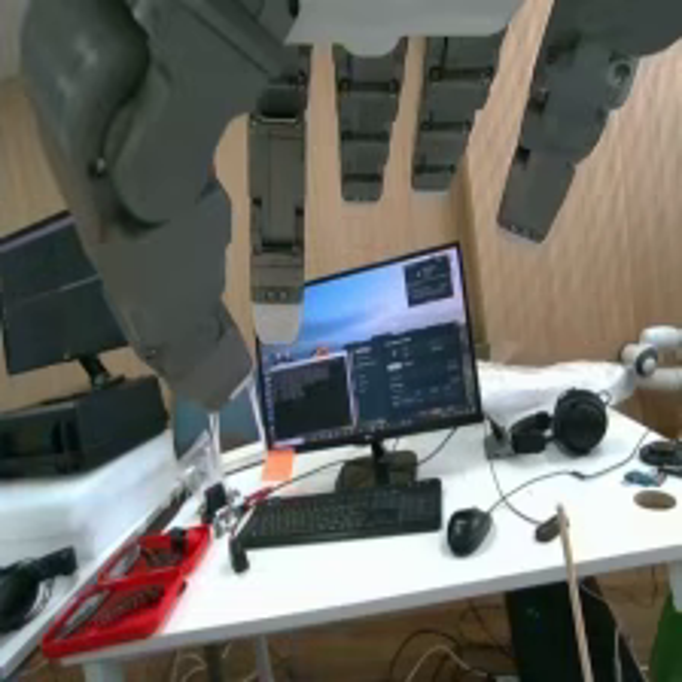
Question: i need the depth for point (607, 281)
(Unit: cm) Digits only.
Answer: 240

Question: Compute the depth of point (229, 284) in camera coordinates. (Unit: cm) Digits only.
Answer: 283

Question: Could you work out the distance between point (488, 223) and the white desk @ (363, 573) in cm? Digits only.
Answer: 206

